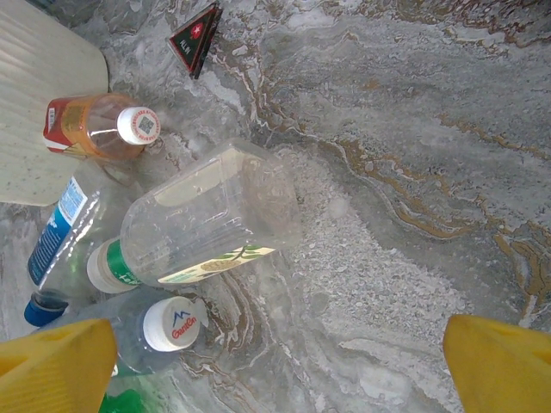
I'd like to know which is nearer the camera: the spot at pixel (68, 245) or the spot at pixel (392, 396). The spot at pixel (392, 396) is closer to the camera.
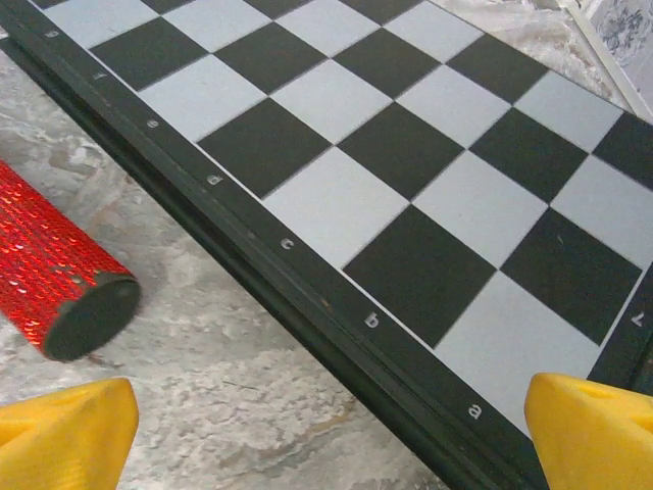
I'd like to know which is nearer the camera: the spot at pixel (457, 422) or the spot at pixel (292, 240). The spot at pixel (457, 422) is closer to the camera.
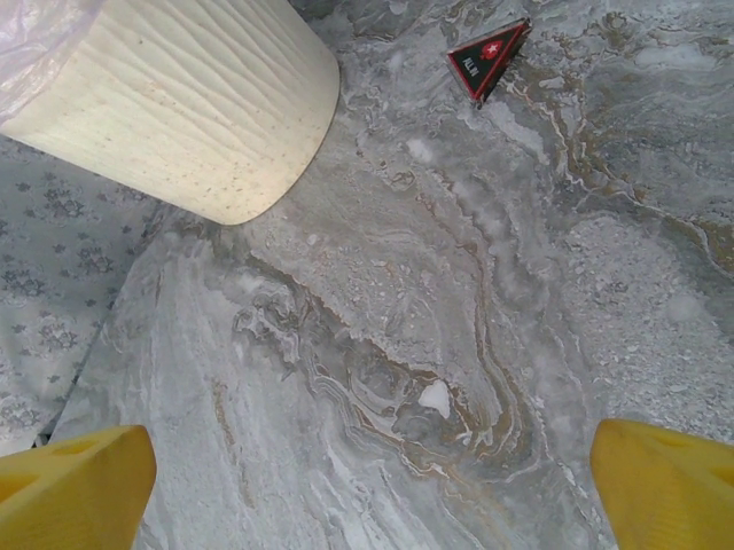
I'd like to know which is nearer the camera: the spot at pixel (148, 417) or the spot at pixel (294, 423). The spot at pixel (294, 423) is closer to the camera.
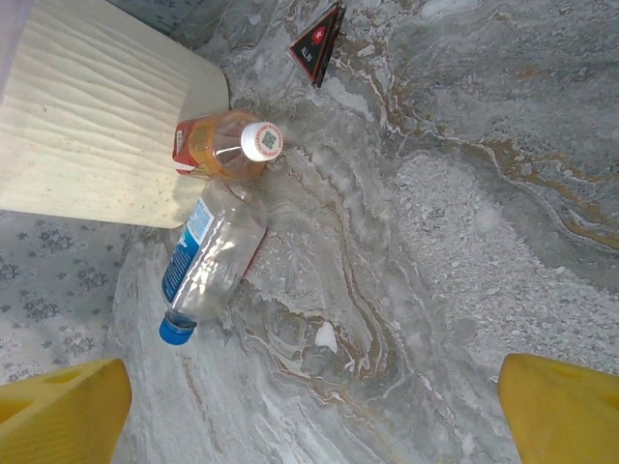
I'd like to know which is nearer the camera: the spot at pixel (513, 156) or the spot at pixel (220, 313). The spot at pixel (513, 156) is closer to the camera.
